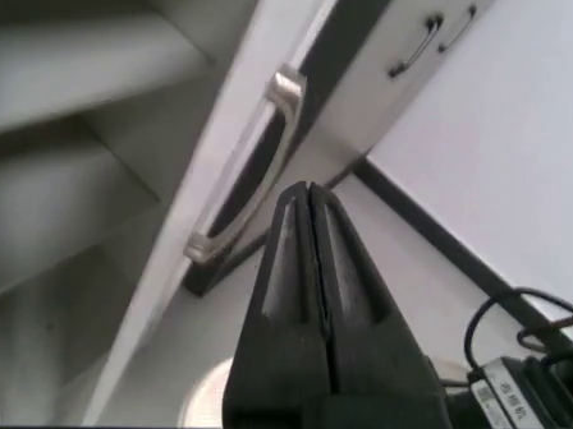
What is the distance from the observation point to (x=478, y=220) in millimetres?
1095

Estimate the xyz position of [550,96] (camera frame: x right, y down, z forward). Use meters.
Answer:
(0.561, -0.253, 0.901)

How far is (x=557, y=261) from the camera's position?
104.3 centimetres

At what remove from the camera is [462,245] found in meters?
1.124

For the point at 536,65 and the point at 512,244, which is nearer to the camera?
the point at 536,65

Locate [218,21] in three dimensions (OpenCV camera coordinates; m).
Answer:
(-0.061, -0.170, 0.362)

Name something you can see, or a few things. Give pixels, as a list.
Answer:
- shelves [58,68]

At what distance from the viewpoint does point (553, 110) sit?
2.984 ft

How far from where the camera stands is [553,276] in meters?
1.056

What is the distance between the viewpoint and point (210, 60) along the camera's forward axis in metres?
0.385

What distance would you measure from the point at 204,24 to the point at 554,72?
0.822 meters

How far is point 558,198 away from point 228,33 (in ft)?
3.047

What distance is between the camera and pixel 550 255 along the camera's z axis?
3.416ft

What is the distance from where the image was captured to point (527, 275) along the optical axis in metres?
1.066

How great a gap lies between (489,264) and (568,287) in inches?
7.29

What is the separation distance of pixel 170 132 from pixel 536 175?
0.878m
